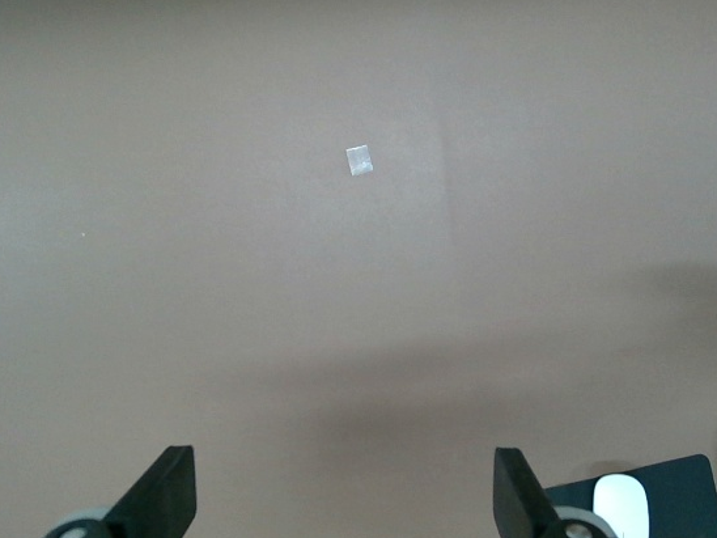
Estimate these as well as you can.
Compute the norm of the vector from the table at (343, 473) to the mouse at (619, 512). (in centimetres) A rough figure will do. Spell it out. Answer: Thirty-one centimetres
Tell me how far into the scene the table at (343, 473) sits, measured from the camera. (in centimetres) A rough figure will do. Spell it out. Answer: Fifty-eight centimetres
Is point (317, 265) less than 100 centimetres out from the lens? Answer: Yes
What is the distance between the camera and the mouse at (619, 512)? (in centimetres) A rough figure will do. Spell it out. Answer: Fifty-four centimetres
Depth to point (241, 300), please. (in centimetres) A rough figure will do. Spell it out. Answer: Fifty-eight centimetres
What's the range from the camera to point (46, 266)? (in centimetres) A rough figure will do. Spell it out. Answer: Fifty-nine centimetres
